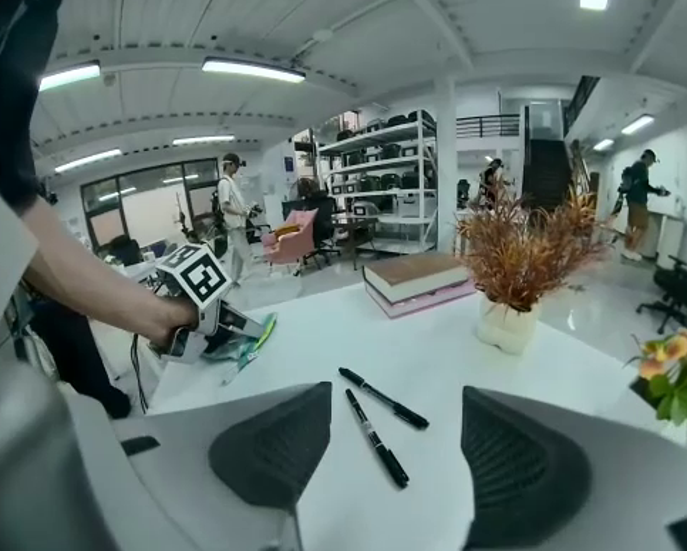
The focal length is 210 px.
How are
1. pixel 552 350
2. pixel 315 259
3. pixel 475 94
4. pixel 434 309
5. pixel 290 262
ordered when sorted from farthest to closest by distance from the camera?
pixel 475 94 → pixel 315 259 → pixel 290 262 → pixel 434 309 → pixel 552 350

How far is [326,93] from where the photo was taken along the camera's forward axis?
10.118ft

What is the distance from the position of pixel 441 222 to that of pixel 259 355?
9.585 feet

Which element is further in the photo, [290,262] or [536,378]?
[290,262]

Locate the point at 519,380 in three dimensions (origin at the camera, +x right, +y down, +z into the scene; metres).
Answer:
(0.235, 0.146, 0.211)

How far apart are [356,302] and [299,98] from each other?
4.236 metres

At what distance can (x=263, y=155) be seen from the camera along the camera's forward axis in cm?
528.2

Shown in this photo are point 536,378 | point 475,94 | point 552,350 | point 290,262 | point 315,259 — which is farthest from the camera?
point 475,94

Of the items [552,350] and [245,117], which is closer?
[552,350]

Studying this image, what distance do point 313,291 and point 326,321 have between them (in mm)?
2051

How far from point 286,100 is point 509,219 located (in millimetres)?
4433

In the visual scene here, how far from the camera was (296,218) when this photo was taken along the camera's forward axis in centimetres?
311.0

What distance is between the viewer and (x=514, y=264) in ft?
0.670

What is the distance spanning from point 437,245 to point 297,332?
2885 millimetres

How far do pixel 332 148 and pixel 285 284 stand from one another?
2411 millimetres

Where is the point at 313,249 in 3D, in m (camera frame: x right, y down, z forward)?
(-0.410, -0.348, 2.981)

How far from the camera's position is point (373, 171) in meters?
3.491

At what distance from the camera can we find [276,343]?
406 millimetres

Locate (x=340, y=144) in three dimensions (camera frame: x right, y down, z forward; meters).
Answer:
(-0.110, -2.033, 3.133)

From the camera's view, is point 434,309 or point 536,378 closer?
point 536,378

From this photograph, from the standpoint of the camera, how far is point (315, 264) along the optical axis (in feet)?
11.198

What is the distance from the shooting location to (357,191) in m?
3.310

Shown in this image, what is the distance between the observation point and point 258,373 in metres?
0.332
